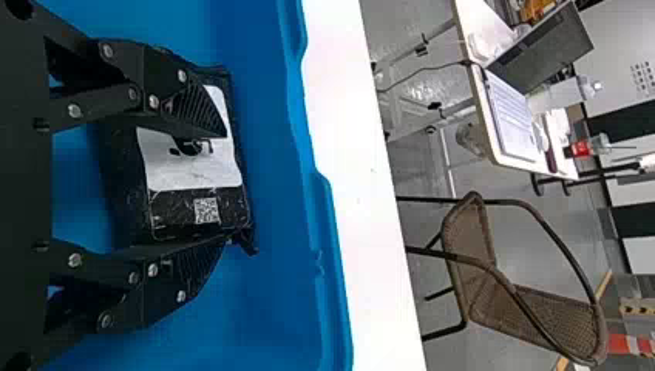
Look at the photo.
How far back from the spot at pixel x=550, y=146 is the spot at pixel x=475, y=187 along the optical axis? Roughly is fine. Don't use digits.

One hundred twenty-four centimetres

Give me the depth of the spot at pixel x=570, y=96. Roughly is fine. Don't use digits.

One hundred thirteen centimetres

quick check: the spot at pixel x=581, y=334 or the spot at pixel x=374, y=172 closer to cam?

The spot at pixel x=374, y=172

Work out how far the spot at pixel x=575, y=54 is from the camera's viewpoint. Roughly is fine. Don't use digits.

One hundred centimetres

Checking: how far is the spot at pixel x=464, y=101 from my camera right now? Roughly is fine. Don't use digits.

One hundred centimetres

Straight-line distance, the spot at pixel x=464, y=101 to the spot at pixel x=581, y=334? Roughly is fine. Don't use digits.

Eighty-six centimetres

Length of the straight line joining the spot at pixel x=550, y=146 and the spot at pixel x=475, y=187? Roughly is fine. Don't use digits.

One hundred twenty-eight centimetres

